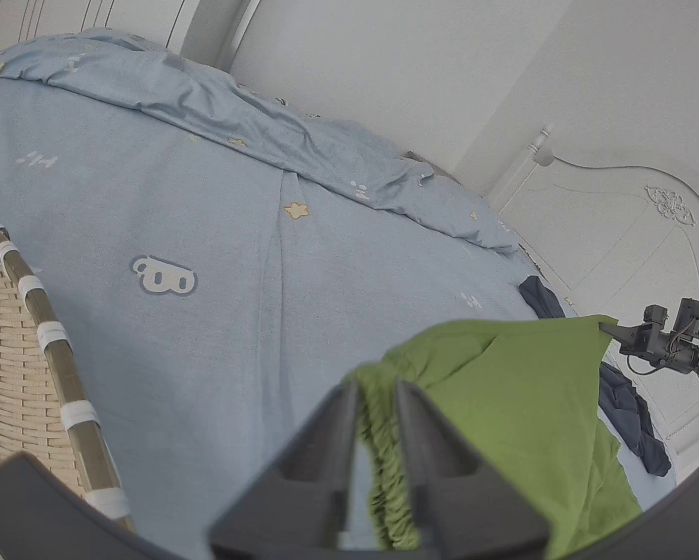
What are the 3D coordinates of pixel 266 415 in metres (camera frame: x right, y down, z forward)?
(-0.052, 0.084, 0.148)

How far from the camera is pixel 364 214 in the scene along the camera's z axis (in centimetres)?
42.2

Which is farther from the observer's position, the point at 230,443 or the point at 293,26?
the point at 293,26

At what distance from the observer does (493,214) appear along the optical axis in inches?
30.94

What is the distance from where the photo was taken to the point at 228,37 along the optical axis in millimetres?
847

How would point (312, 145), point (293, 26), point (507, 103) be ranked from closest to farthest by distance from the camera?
point (312, 145)
point (293, 26)
point (507, 103)

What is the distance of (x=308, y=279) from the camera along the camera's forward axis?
0.828ft

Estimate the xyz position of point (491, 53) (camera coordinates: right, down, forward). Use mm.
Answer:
(833, -1347, 1038)

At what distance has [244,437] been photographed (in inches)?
5.22

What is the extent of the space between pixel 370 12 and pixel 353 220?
4.326ft

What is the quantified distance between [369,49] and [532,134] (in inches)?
39.33

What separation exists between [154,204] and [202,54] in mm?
1045

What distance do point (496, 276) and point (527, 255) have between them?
0.582 metres

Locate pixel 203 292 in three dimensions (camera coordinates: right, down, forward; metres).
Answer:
(-0.111, 0.011, 0.184)

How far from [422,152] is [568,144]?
2.870 feet

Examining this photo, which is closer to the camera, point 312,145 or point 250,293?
point 250,293

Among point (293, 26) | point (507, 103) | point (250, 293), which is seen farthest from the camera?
point (507, 103)

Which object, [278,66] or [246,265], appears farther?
[278,66]

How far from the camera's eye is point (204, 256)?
206mm

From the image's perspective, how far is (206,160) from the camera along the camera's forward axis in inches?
12.07

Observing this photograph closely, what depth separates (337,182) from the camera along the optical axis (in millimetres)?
441

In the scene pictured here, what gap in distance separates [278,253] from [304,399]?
0.145m

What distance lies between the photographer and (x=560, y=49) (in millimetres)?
835
